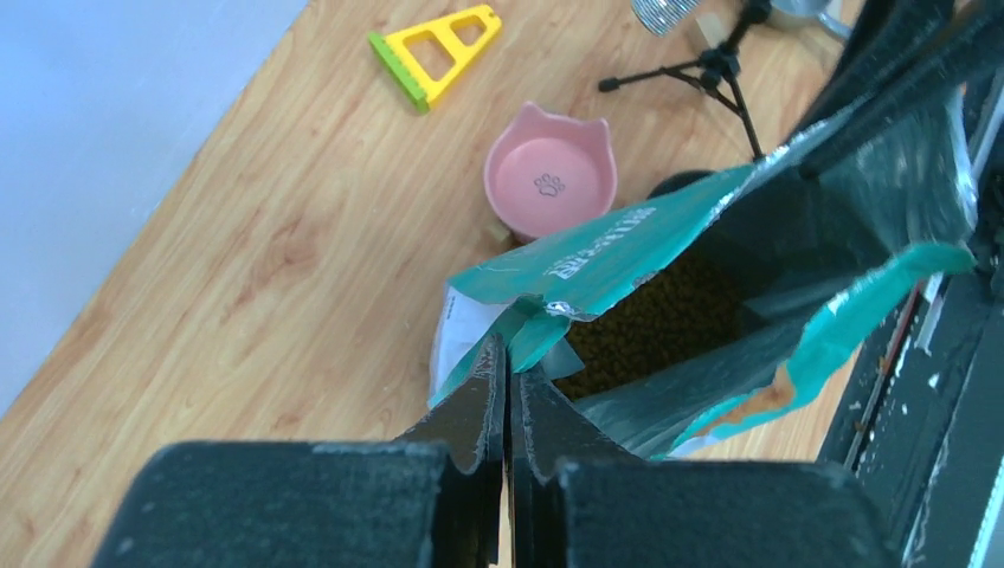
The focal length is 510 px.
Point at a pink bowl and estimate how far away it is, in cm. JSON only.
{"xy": [548, 165], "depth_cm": 52.3}
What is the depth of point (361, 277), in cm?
51.9
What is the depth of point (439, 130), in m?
0.554
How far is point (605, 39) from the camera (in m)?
0.581
